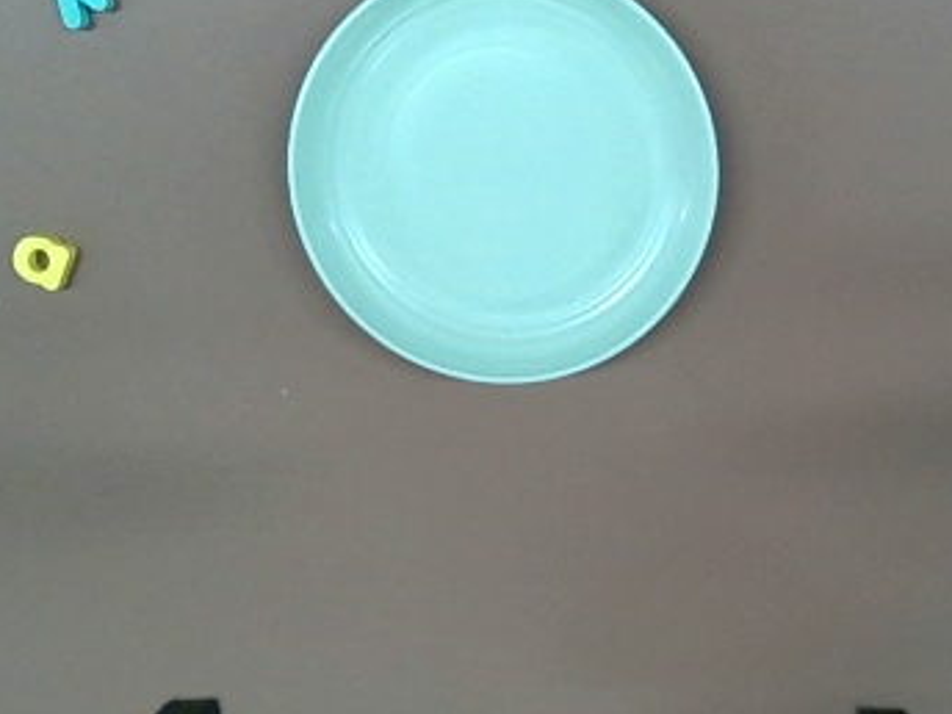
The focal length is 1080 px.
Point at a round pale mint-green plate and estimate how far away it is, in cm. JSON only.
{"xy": [505, 159], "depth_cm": 51.4}
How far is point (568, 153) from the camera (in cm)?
51.3
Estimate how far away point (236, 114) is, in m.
0.511
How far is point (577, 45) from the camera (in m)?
0.497
